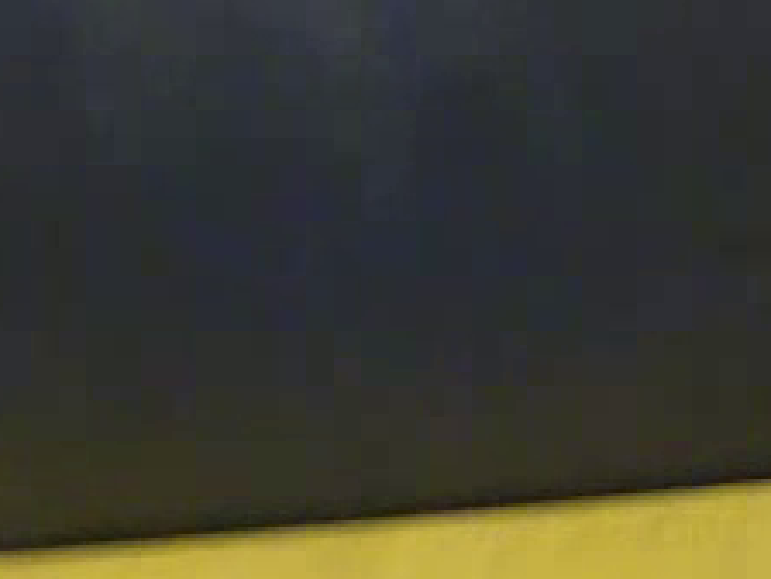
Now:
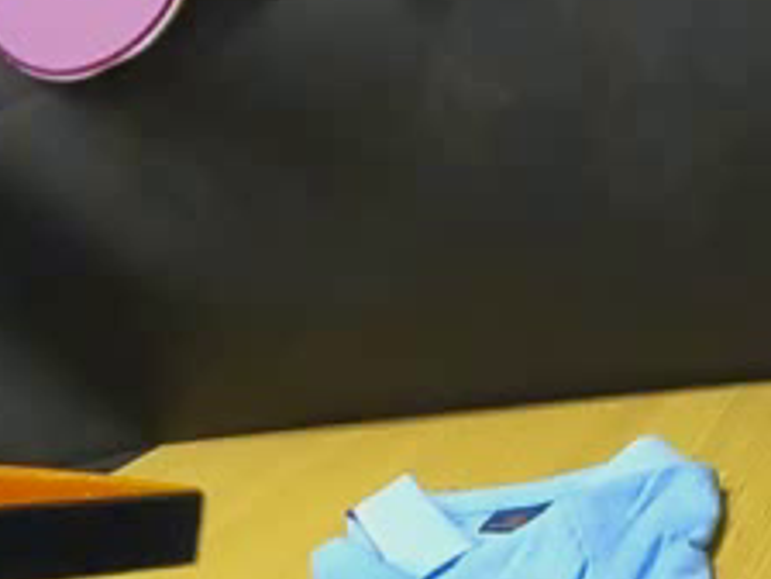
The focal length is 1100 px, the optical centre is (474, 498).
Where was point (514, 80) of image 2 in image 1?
[119, 68]
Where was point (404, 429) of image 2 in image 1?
[41, 569]
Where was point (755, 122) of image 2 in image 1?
[517, 119]
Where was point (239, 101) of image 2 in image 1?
out of view
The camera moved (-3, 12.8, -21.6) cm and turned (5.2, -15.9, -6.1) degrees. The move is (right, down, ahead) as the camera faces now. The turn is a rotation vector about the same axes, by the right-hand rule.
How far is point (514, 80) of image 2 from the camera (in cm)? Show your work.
Match in image 1: (119, 68)
Lens distortion: too large to triangulate
Depth by eye ≈ 59.7 cm
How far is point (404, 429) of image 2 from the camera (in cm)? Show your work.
Match in image 1: (41, 569)
Lens distortion: too large to triangulate
Depth by eye ≈ 72.3 cm
